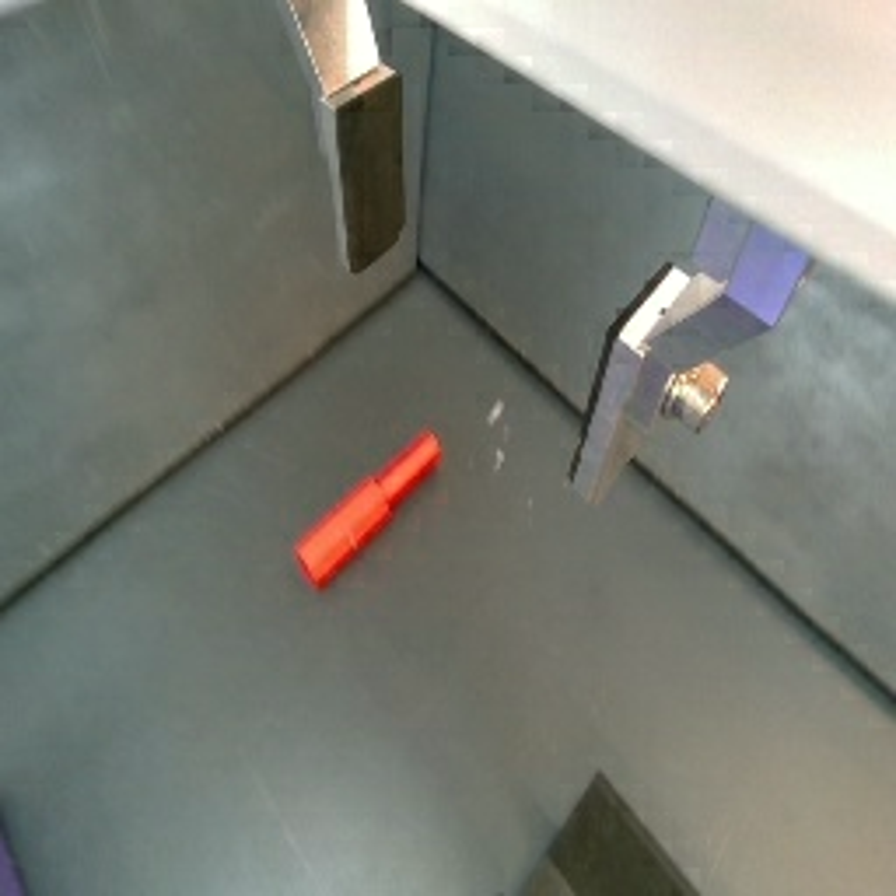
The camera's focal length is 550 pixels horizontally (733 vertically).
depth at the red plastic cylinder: 312 mm.
